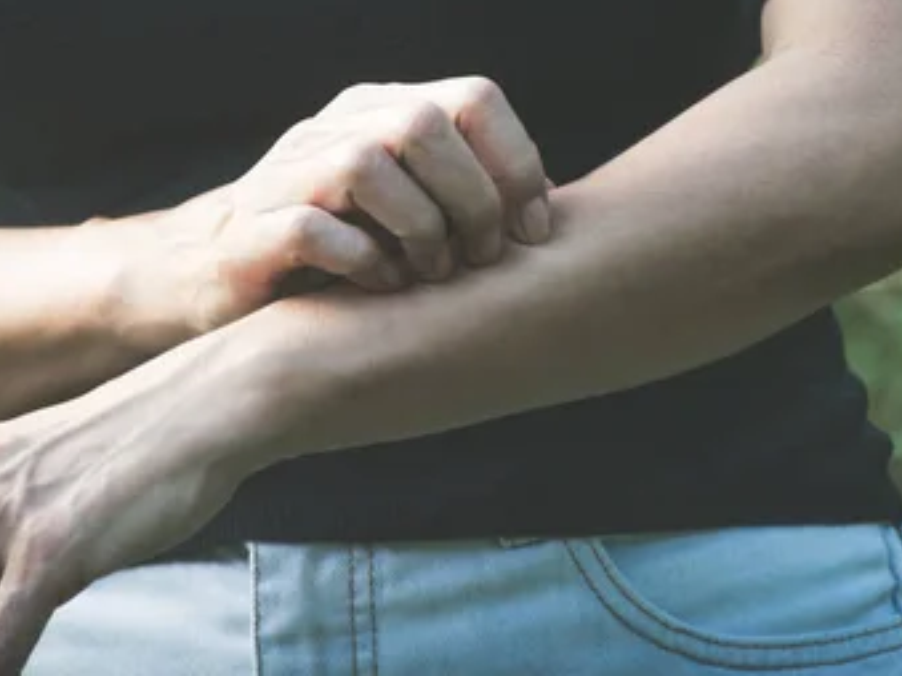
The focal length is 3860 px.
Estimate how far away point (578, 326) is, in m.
1.220
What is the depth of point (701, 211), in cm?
122.2
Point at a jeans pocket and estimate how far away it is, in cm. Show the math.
Position in the image: (751, 594)
Edges: (581, 578), (895, 605)
Apparent size = √((895 - 581)² + (605 - 578)²) = 315 px
Real size ≈ 10.5 cm
Depth = focal length · real size / apparent size = 3860 · 10.5 / 315 = 128.7 cm
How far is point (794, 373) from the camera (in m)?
1.323
